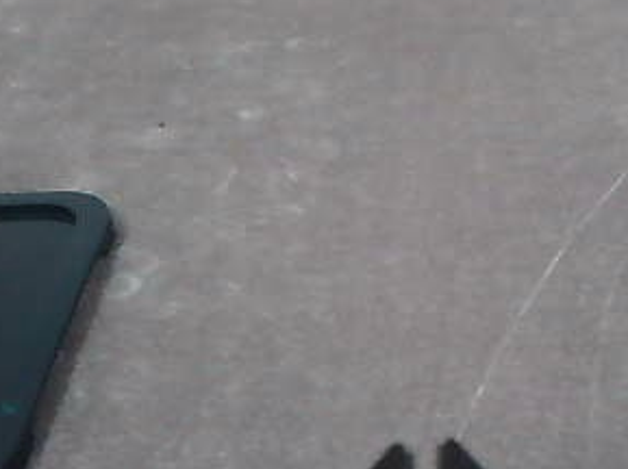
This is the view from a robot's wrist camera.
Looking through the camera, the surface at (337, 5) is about fifty-seven centimetres away.
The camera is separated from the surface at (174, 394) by thirty-one centimetres.
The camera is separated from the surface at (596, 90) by forty-seven centimetres.
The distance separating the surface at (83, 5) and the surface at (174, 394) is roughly thirty-five centimetres.
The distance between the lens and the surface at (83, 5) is fifty-nine centimetres.
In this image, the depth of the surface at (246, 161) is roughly forty-three centimetres.
